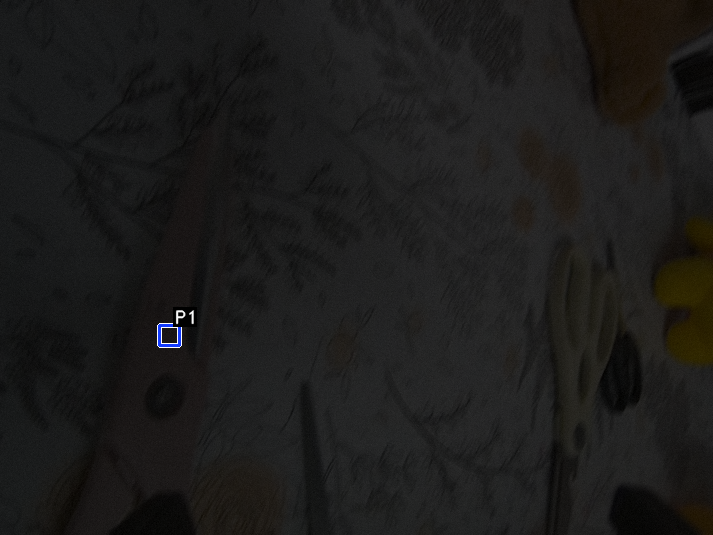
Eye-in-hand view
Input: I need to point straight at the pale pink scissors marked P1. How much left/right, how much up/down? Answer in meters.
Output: Left: 0.065 metres, then up: 0.006 metres.
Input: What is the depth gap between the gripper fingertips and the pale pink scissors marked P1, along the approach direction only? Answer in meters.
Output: 0.048 metres.
